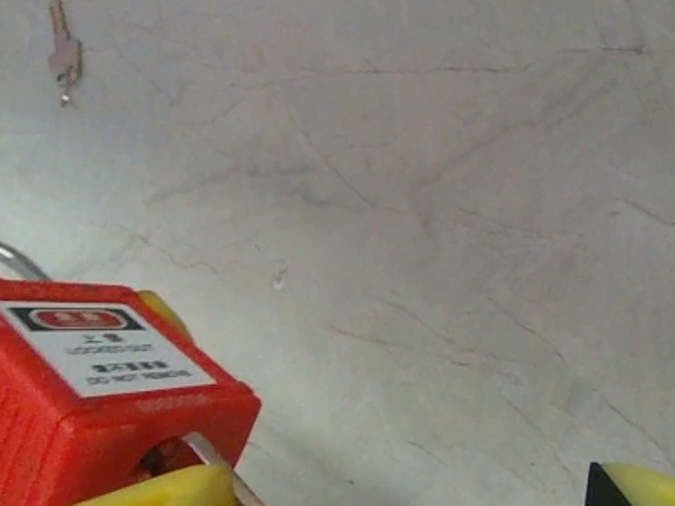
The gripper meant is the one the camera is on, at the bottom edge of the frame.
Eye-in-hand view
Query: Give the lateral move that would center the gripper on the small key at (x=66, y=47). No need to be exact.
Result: Approximately 7 in left.
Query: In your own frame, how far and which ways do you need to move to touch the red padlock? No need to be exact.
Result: 2 in left, 0 in up and 0 in forward.
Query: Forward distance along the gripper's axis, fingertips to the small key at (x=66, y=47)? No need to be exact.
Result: Around 12 in forward.
